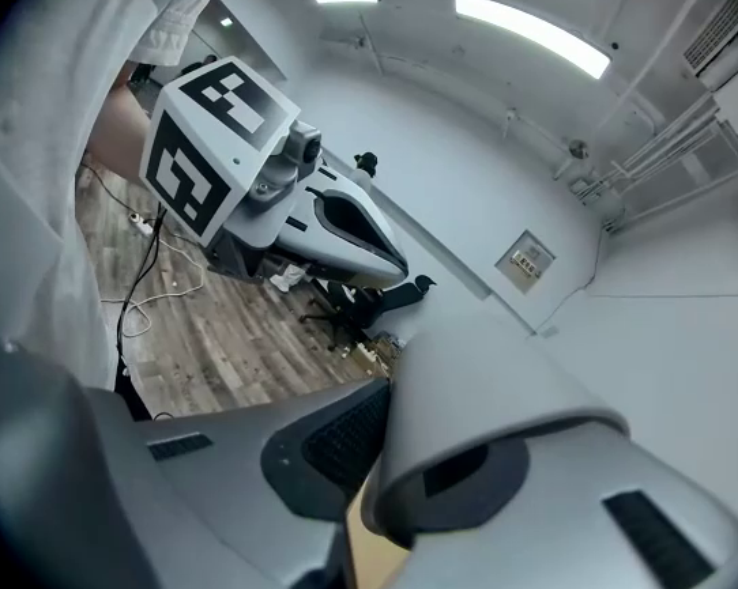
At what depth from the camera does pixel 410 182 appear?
6.592 feet

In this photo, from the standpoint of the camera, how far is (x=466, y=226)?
6.085 feet

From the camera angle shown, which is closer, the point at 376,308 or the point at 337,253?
the point at 337,253

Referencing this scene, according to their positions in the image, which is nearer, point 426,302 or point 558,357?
point 558,357

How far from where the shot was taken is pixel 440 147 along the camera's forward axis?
1863mm

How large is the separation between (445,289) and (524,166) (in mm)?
1606

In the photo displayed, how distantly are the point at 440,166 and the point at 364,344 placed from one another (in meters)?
2.07

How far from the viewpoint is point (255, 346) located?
4.147ft

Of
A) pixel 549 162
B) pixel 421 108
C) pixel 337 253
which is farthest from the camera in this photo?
pixel 421 108

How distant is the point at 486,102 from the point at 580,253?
6.166 ft

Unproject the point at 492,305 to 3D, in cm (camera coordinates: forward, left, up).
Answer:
(181.7, -121.1, -12.1)

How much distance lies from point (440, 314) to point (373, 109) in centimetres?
270.3

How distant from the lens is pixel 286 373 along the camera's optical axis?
1.28 meters

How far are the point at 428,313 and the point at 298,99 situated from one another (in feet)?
12.60

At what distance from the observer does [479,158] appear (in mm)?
1730

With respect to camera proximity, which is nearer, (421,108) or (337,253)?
(337,253)

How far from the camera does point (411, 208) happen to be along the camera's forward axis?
2.03m

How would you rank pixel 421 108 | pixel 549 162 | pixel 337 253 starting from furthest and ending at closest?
pixel 421 108
pixel 549 162
pixel 337 253

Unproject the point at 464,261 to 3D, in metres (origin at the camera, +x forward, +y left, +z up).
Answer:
(1.881, -0.948, 0.321)

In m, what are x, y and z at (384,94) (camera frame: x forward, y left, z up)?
(2.026, -0.127, 2.635)

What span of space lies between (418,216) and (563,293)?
169.0 cm

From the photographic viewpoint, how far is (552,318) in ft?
5.06

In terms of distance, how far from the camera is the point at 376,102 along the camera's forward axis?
2074 mm
